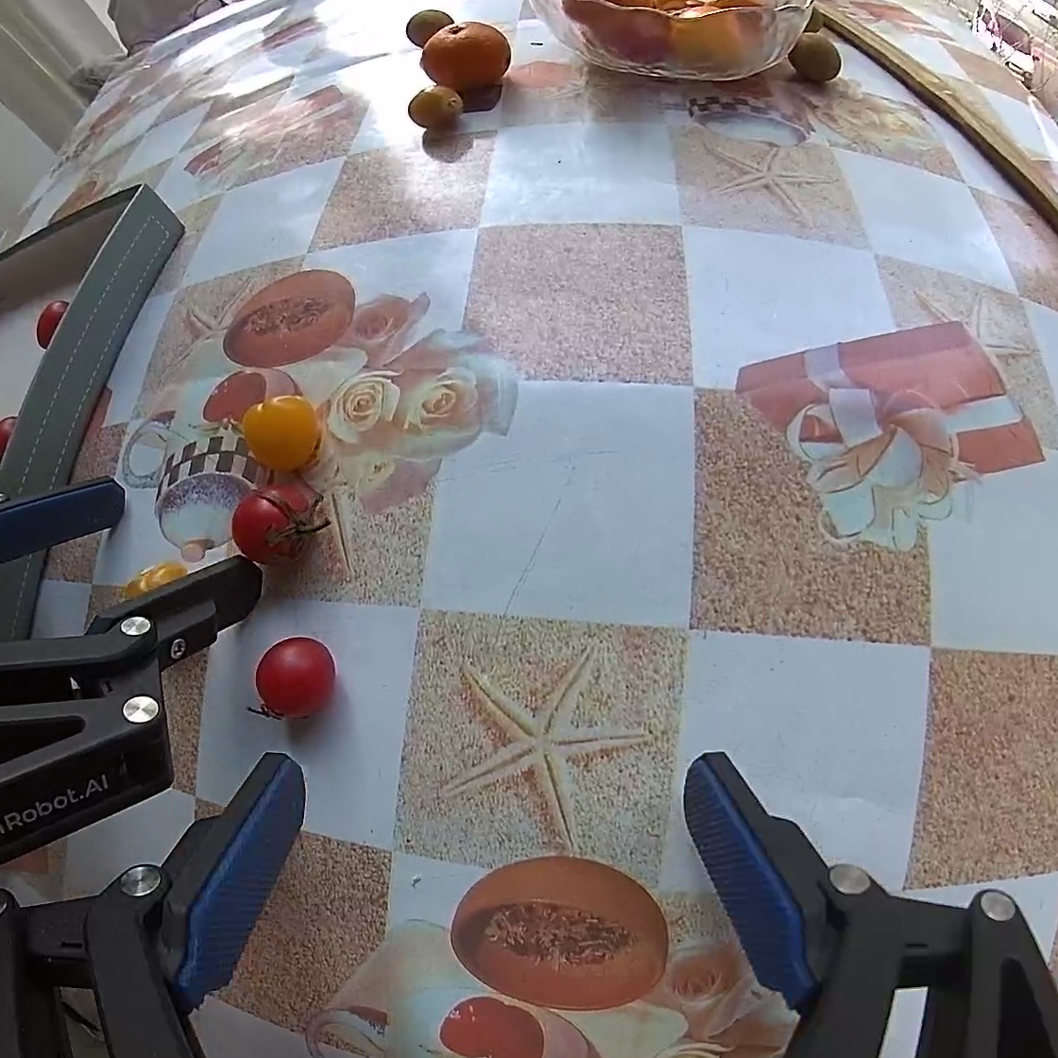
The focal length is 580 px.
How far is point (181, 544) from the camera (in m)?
0.168
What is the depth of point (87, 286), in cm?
16.3
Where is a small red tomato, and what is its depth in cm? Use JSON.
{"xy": [296, 675], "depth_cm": 13.3}
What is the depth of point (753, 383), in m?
0.135
